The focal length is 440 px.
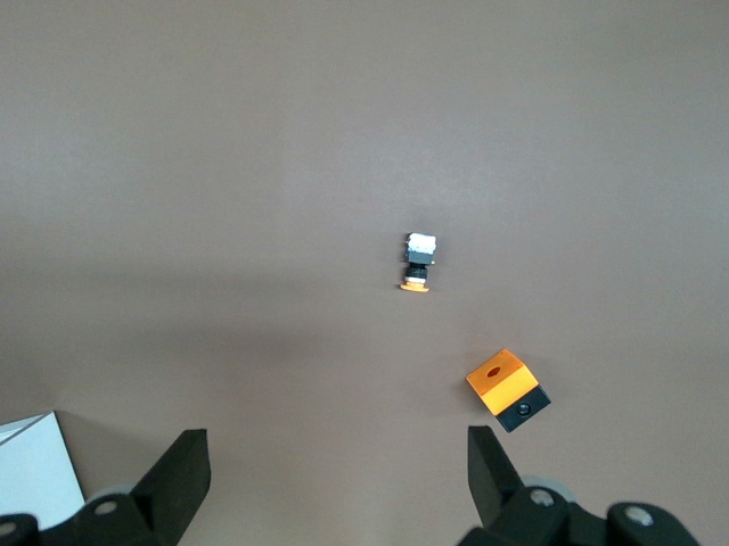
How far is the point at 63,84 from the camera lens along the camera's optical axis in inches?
22.12

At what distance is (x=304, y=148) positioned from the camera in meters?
0.585

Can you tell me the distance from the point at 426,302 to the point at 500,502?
506 mm

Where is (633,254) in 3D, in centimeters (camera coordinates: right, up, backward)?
(37.8, 2.9, -62.1)

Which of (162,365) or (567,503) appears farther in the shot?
(162,365)

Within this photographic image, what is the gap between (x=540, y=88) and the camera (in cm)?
58.6

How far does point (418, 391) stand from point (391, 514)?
0.198 m

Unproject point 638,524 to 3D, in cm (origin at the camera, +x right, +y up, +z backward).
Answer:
(5.7, -5.3, -9.2)

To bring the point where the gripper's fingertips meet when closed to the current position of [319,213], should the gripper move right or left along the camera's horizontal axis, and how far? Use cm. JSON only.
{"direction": "left", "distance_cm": 5.4}

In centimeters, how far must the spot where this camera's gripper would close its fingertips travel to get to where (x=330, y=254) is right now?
45.1

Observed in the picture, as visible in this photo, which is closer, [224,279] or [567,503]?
[567,503]

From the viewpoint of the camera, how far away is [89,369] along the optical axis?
0.609 m

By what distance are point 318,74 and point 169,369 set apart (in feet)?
1.477

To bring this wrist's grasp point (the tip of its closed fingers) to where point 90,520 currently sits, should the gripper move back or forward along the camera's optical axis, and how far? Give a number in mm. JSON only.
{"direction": "back", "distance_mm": 64}

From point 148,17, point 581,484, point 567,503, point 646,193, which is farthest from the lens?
point 581,484

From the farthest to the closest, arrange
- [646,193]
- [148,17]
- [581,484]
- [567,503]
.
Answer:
[581,484], [646,193], [148,17], [567,503]

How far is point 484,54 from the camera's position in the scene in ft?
1.895

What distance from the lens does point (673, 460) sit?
0.665 m

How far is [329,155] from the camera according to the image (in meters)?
0.587

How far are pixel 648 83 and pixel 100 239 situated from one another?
76.9cm

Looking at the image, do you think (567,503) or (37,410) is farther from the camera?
(37,410)

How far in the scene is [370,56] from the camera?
57.2cm

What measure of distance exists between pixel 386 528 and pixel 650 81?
741 millimetres

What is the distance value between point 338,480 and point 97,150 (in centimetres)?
56.8

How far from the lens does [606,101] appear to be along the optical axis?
592mm

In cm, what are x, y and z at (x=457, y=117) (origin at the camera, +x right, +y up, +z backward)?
(12.0, 21.0, -58.7)

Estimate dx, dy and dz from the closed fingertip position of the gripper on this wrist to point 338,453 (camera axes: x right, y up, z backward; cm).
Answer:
(-3.1, -20.2, -47.9)
